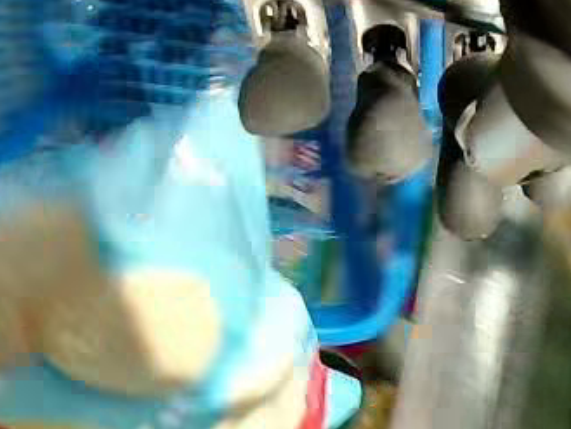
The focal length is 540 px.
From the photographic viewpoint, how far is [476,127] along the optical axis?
0.304 feet

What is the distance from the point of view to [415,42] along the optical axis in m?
0.124

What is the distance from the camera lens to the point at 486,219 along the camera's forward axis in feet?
0.364

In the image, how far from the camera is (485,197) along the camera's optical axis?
0.108 meters

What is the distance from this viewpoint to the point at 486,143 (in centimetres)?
9.2

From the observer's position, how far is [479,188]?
0.107m

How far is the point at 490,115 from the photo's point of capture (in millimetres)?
87

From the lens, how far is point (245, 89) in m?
0.115

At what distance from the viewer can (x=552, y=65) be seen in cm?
6.0

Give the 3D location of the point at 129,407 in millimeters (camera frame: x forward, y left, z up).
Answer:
(161, 41, -52)
